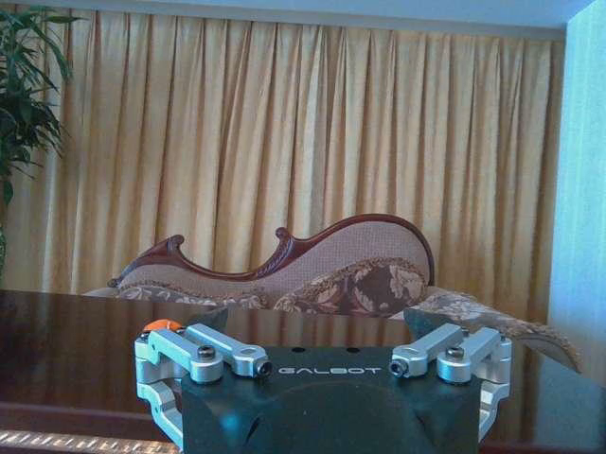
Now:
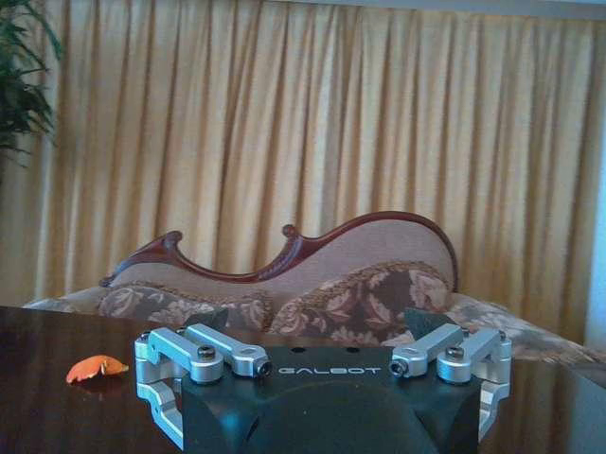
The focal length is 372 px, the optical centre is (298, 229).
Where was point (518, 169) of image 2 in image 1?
[488, 174]
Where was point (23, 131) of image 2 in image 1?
[32, 145]
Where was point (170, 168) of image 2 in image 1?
[169, 177]
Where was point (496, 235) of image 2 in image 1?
[470, 234]
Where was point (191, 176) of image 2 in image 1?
[189, 184]
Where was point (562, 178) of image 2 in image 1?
[527, 181]
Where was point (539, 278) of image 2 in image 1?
[509, 272]
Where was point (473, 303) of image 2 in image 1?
[446, 293]
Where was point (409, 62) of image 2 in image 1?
[388, 77]
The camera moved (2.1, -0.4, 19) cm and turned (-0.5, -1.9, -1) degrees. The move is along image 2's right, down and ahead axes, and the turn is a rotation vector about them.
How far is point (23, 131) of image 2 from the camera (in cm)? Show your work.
In image 1: (32, 145)
Lens distortion: small
Without the rotation = (32, 145) rotated by (0.5, 1.9, 1) degrees = (51, 139)
Parallax in x = 51 - 23 = 28 px
Pixels from centre = 51 - 298 = -247 px
Depth = (focal length · move right - pixels from centre · move ahead) / parallax = (372 · 2.1 - (-247) · 19) / 28 = (781.2 - (-4693)) / 28 = 5474.2 / 28 = 195.5 cm
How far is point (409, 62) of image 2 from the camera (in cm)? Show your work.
In image 1: (388, 77)
Lens distortion: small
Without the rotation = (388, 77) rotated by (0.5, 1.9, 1) degrees = (404, 74)
Parallax in y = 74 - 62 = 12 px
Pixels from centre = 74 - 229 = -155 px
Depth = (focal length · move down - pixels from centre · move ahead) / parallax = (372 · (-0.4) - (-155) · 19) / 12 = (-148.8 - (-2945)) / 12 = 2796.2 / 12 = 233.0 cm
